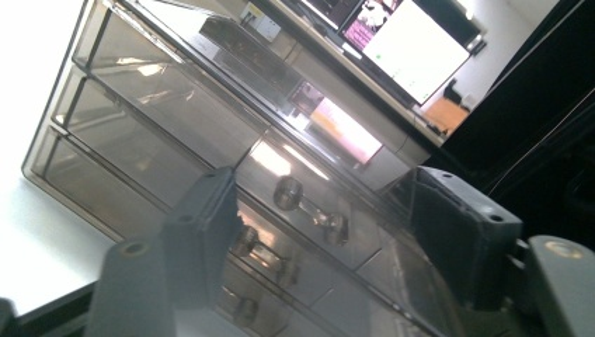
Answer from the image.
deeper of the spot at pixel (470, 124) and the spot at pixel (439, 253) ... spot at pixel (470, 124)
the spot at pixel (472, 93) depth estimate (cm) ... 376.6
range offset the spot at pixel (159, 110) behind the spot at pixel (187, 280) (cm) ... 6.1
nearer to lens (the spot at pixel (475, 204) / the spot at pixel (107, 54)) ... spot at pixel (475, 204)
measured distance the spot at pixel (470, 124) to the spot at pixel (187, 280) (cm) ... 127.4
